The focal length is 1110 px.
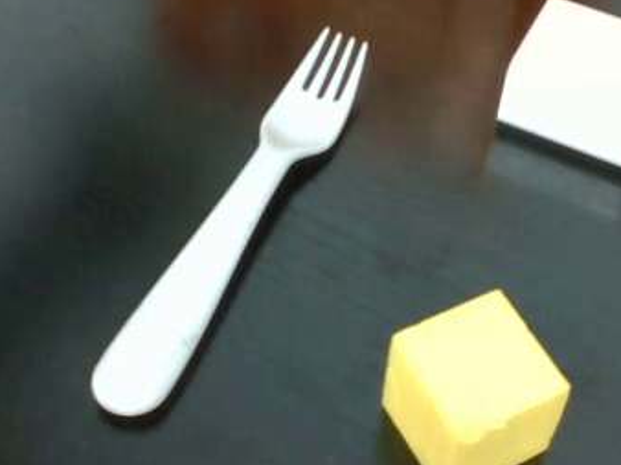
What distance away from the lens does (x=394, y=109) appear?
397 millimetres

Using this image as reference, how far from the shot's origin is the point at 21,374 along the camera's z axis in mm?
325

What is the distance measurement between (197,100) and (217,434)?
0.439ft

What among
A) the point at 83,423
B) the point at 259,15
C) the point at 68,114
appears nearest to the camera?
the point at 83,423

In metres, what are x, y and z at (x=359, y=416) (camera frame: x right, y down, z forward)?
(0.014, 0.053, 0.318)

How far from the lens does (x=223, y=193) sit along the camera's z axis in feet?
1.215

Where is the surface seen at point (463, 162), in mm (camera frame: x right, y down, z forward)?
(53, -24, 382)

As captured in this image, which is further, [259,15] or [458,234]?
[259,15]

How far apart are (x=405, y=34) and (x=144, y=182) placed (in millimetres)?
119

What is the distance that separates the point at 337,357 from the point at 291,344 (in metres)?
0.014

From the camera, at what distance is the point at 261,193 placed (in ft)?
1.186

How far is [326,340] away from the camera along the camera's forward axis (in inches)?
13.16

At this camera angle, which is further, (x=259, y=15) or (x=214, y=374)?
(x=259, y=15)

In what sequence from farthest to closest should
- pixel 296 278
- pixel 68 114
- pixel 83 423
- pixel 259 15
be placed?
pixel 259 15 > pixel 68 114 > pixel 296 278 > pixel 83 423

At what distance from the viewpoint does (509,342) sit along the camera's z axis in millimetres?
293

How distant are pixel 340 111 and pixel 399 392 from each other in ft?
0.407

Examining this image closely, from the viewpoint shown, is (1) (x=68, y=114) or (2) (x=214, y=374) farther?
(1) (x=68, y=114)

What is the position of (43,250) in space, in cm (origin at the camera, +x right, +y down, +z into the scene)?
(-8.3, 0.6, 35.4)

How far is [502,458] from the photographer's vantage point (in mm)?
299

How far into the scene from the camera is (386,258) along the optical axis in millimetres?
355

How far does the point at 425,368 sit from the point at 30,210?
14.8cm

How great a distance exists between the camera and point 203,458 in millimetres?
309

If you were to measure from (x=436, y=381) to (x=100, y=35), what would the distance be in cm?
20.3
